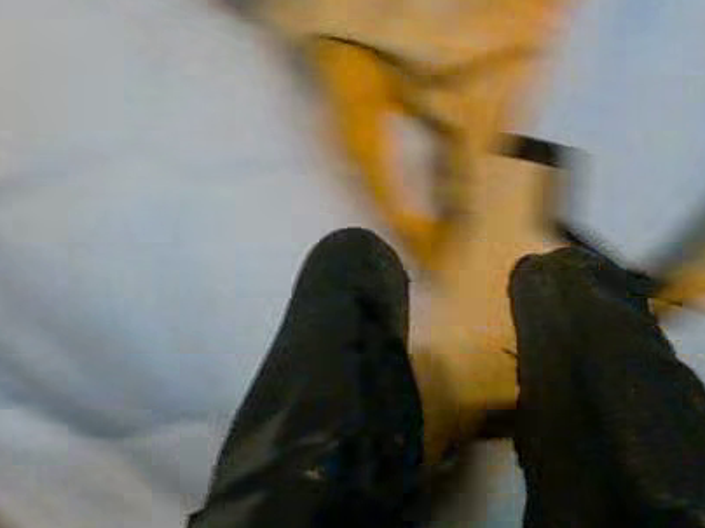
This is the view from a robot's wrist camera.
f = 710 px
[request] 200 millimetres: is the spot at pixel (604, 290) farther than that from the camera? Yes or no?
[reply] No.
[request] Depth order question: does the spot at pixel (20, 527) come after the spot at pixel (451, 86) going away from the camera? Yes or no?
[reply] Yes.
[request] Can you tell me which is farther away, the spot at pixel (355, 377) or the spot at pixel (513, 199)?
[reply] The spot at pixel (513, 199).
